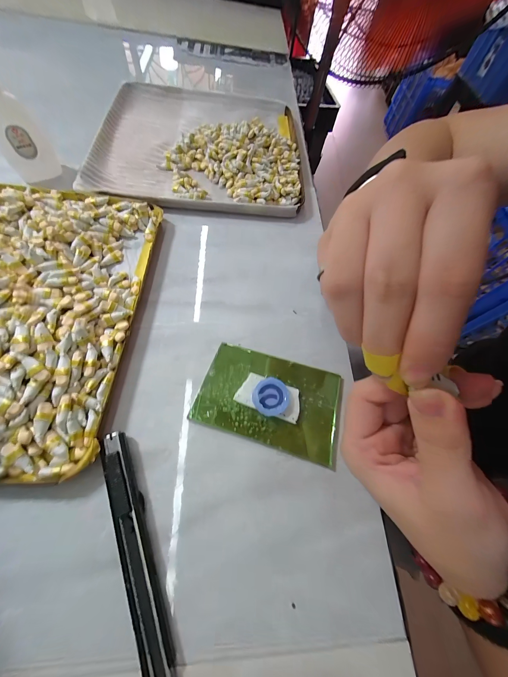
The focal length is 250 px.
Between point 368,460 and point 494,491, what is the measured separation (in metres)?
0.074

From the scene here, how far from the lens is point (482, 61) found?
1215mm

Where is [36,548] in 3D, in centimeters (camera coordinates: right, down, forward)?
(-12.3, 11.9, 13.9)

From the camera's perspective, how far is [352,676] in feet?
0.428

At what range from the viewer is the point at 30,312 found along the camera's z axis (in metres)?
0.169

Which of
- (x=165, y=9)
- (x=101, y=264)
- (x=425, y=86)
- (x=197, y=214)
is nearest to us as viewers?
(x=101, y=264)

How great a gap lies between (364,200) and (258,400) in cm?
13.4

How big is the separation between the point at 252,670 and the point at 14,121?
1.436ft

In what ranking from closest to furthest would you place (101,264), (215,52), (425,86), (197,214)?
(101,264), (197,214), (215,52), (425,86)

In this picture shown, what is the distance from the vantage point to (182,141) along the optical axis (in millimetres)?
295

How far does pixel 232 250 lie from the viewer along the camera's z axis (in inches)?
9.99

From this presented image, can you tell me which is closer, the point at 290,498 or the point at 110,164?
the point at 290,498

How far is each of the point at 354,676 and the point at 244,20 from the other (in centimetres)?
107.6

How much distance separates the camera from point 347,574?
147 millimetres

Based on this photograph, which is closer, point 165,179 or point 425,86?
point 165,179

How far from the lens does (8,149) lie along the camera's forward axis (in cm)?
23.4

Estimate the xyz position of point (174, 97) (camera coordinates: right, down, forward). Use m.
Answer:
(-0.114, -0.347, 0.354)

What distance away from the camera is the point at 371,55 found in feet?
1.640

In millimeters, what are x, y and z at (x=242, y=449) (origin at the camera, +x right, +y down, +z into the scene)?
(-8, 78, 172)

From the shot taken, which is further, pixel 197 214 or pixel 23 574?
pixel 197 214

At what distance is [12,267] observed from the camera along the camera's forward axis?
0.618ft

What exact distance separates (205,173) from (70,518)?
34.1 cm

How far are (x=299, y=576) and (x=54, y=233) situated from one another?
302mm
